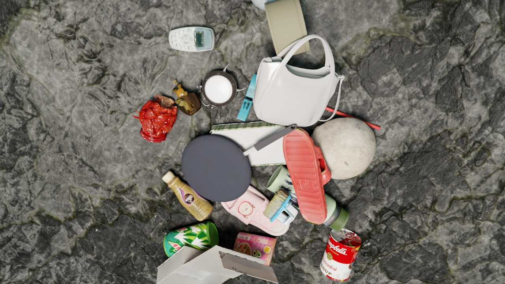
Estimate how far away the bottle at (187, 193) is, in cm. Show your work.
Endpoints: (165, 174), (208, 216)
Real size ≈ 17.0 cm
Apparent size = √((208 − 165)² + (216 − 174)²) = 60 px
Focal length ≈ 360 px
Distance from the camera = focal length × real size / apparent size = 360 × 17.0 / 60 = 102.0 cm
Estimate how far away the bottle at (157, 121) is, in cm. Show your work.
Endpoints: (141, 136), (176, 106)
Real size ≈ 12.0 cm
Apparent size = √((176 − 141)² + (136 − 106)²) = 46 px
Distance from the camera = focal length × real size / apparent size = 360 × 12.0 / 46 = 93.9 cm
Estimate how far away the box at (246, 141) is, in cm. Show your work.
Endpoints: (210, 129), (284, 127)
Real size ≈ 19.6 cm
Apparent size = √((284 − 210)² + (129 − 127)²) = 74 px
Distance from the camera = focal length × real size / apparent size = 360 × 19.6 / 74 = 95.4 cm
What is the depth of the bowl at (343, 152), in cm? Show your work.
Endpoints: (331, 119), (358, 175)
Real size ≈ 15.4 cm
Apparent size = √((358 − 331)² + (175 − 119)²) = 62 px
Distance from the camera = focal length × real size / apparent size = 360 × 15.4 / 62 = 89.4 cm
